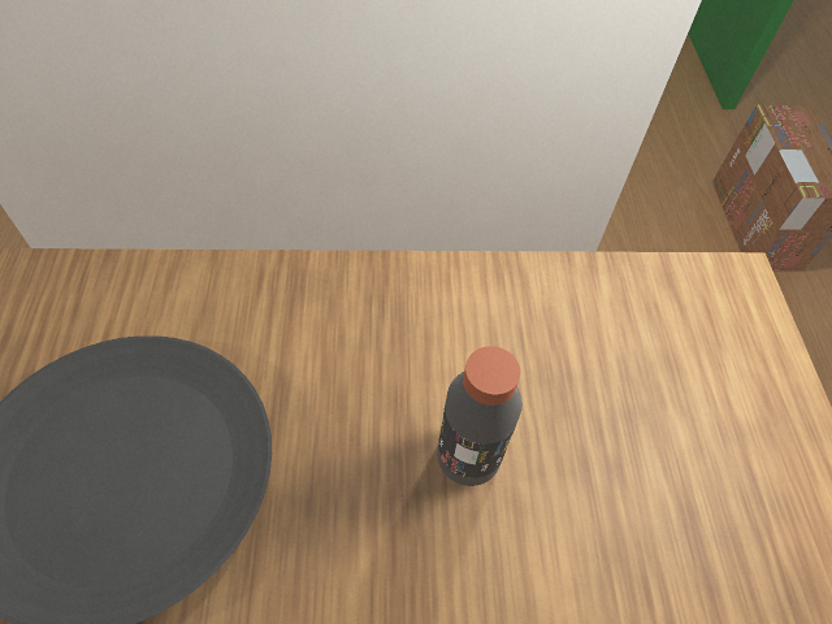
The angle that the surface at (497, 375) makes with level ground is 0°.
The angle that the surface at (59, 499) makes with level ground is 0°.
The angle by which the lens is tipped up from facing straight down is 35°.
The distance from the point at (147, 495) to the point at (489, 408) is 0.23 m.
